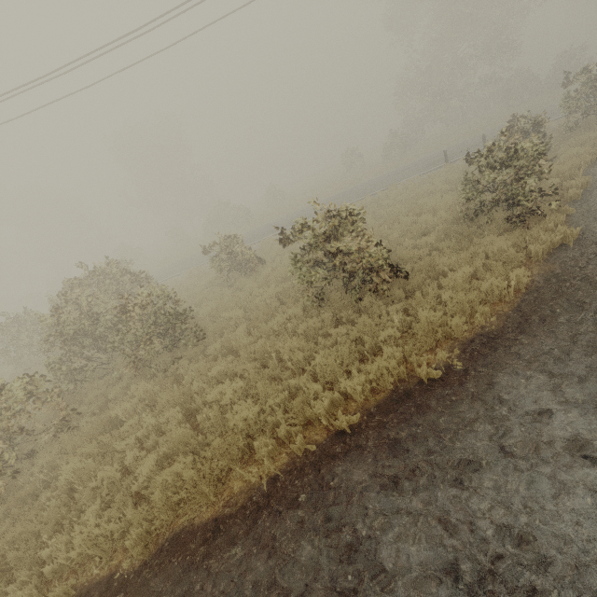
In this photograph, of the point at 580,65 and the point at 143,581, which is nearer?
the point at 143,581

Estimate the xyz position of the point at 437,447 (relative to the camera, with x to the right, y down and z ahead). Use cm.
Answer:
(197, 211, 424)

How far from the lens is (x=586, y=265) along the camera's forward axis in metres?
6.33

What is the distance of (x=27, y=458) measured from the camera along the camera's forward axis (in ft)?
24.1

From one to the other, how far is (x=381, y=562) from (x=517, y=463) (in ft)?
6.72

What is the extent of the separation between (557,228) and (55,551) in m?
12.2

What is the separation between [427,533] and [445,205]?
11.0 metres

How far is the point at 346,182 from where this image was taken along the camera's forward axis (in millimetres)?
30312

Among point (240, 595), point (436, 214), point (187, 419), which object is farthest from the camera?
point (436, 214)

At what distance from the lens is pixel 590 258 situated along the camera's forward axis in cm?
646

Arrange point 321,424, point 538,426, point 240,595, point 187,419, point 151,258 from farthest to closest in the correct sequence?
1. point 151,258
2. point 187,419
3. point 321,424
4. point 538,426
5. point 240,595

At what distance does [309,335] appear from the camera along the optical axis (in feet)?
24.5

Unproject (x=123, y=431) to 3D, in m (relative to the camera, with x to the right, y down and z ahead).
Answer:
(-4.32, 3.28, 7.37)

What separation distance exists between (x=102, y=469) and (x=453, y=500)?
6.12 metres

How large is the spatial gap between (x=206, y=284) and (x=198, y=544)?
503 inches

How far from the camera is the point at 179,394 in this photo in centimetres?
690

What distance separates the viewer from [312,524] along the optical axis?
3973 mm

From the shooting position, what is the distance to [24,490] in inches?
240

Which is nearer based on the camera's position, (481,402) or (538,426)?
(538,426)

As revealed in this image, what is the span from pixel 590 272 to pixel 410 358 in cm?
419

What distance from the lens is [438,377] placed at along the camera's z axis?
5246 millimetres

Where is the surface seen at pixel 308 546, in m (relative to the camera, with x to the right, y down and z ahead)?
(0.12, 3.14, 3.78)

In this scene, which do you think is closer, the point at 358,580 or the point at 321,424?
the point at 358,580
